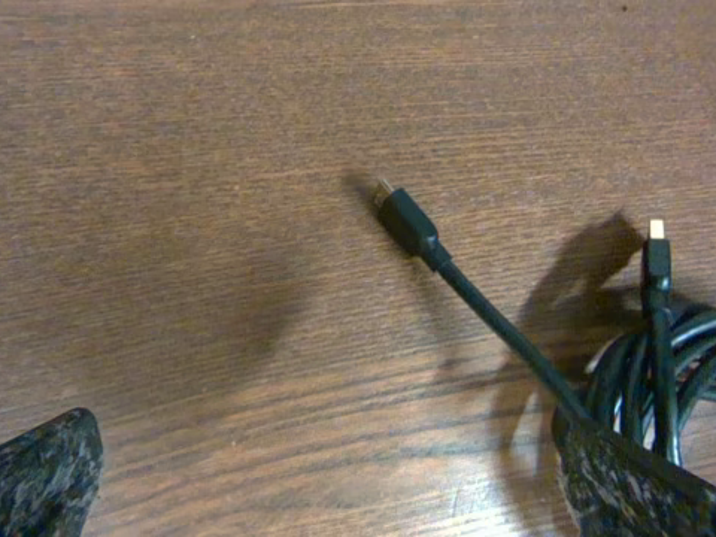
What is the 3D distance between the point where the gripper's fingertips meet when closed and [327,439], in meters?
0.06

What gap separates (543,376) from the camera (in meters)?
0.15

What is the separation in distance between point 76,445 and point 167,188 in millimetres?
93

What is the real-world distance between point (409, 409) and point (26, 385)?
0.12m

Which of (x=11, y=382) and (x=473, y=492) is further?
(x=473, y=492)

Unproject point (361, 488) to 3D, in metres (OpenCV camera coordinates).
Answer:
(0.001, 0.069, 0.152)

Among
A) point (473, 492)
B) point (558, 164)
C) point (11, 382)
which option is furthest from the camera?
point (558, 164)

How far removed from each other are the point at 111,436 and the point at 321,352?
0.07 m

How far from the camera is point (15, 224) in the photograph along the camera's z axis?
145 millimetres

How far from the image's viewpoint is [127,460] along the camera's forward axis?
0.462 feet

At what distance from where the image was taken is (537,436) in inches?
6.51

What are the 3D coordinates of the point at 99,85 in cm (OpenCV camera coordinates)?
(-8.6, -6.1, 15.7)

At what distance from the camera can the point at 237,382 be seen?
0.15m

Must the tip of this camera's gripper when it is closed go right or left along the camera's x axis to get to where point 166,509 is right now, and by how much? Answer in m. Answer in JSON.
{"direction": "left", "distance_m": 0.053}

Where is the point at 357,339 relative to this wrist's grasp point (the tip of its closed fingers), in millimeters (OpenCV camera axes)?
(4, -11, 64)

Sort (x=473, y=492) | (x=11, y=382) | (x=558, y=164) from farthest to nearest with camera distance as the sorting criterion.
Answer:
(x=558, y=164) → (x=473, y=492) → (x=11, y=382)

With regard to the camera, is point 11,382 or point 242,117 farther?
point 242,117

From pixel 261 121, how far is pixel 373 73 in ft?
0.15

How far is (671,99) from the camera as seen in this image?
198mm

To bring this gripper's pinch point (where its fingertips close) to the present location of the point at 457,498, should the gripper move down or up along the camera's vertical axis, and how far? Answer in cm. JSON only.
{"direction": "down", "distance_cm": 4.1}

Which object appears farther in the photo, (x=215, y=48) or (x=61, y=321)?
(x=215, y=48)

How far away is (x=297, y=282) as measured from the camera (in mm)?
159

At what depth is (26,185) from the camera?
0.15 m

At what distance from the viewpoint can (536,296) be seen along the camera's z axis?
0.17 m

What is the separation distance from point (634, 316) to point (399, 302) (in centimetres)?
8.9

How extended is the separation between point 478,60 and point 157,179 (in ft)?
0.41

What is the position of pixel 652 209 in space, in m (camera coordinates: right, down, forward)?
(0.113, -0.023, 0.188)
